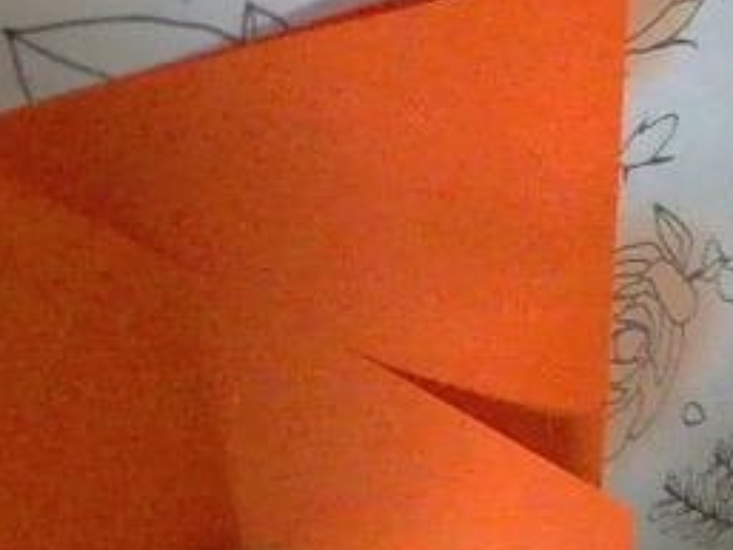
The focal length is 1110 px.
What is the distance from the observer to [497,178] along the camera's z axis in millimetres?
94

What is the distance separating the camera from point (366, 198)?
0.086 m

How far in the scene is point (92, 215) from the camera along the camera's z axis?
7.2 cm

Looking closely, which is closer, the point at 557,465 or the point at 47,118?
the point at 47,118

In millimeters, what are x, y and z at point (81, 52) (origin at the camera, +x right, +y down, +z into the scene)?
(-18, -14, 69)

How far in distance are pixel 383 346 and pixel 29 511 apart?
31mm

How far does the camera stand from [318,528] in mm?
95

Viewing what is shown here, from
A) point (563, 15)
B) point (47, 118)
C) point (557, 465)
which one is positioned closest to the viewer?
point (47, 118)

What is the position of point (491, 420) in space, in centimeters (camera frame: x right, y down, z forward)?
(1.1, 1.3, 10.4)

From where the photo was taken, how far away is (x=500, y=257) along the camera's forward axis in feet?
0.319

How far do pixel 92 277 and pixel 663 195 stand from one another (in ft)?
0.208

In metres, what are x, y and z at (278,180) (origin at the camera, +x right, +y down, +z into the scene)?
(-0.007, -0.007, 0.080)

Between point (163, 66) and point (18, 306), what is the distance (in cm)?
1.9

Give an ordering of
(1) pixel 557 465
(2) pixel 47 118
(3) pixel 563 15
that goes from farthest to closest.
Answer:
(1) pixel 557 465 → (3) pixel 563 15 → (2) pixel 47 118

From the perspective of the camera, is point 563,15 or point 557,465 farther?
point 557,465

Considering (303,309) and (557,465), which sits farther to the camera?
(557,465)

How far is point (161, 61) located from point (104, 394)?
23 mm

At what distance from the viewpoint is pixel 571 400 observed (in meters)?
0.111

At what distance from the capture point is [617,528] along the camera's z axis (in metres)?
0.123

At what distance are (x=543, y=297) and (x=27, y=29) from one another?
0.178ft

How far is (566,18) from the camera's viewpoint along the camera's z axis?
0.304ft

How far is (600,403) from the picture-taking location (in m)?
0.113

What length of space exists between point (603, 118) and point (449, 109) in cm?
1.8
